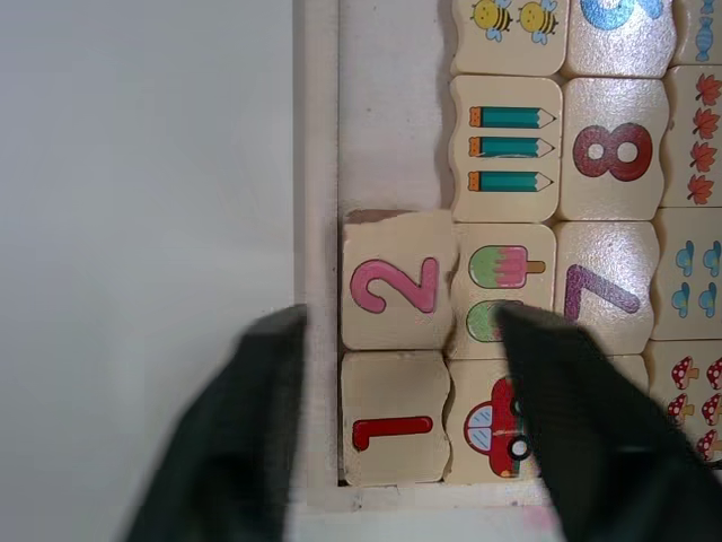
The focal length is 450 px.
The image puts pixel x=575, y=218 at a depth of 11.3 centimeters.
Measured from the camera, pixel x=601, y=314 is 11.7 centimeters away.
Along the camera's viewing axis, pixel x=361, y=45 is 10.8 centimeters out.
